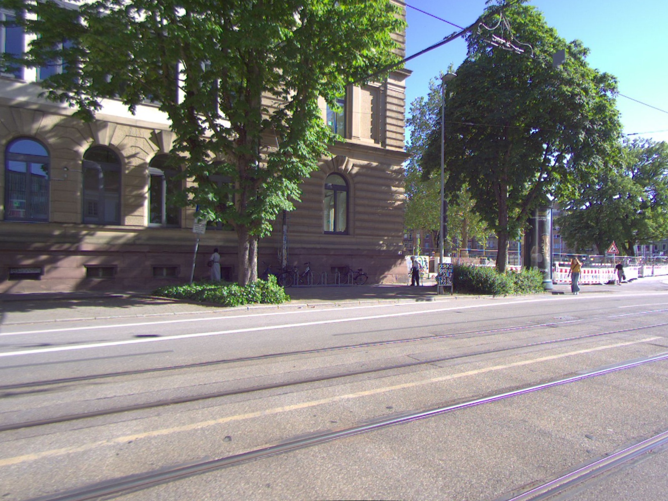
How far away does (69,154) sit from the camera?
629 inches

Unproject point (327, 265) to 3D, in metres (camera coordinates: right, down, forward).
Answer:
(-0.31, 0.70, 20.32)

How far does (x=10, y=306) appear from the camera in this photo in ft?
37.1

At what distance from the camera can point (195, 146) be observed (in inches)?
505

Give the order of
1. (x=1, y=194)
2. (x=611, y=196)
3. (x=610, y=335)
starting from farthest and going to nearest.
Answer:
(x=611, y=196)
(x=1, y=194)
(x=610, y=335)

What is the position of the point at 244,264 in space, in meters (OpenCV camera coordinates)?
(-2.79, 0.41, 13.18)

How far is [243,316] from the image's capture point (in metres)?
10.0

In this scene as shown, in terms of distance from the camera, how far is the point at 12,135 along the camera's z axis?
50.7 feet

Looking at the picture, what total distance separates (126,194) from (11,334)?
999 centimetres

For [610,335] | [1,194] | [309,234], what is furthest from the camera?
[309,234]

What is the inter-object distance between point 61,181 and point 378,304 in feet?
41.1

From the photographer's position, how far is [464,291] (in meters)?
16.5

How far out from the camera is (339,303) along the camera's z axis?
12785 mm

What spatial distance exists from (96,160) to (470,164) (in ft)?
50.0

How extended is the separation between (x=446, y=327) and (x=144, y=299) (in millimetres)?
9245

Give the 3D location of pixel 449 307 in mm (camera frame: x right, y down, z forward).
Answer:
(3423, 1609, 11905)

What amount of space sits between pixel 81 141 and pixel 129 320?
398 inches

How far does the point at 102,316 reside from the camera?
1005cm

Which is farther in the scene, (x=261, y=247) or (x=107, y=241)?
(x=261, y=247)

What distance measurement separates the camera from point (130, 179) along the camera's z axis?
1689 centimetres

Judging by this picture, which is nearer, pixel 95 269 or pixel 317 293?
pixel 317 293

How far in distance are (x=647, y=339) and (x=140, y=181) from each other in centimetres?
1723

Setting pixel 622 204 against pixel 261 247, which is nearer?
pixel 261 247
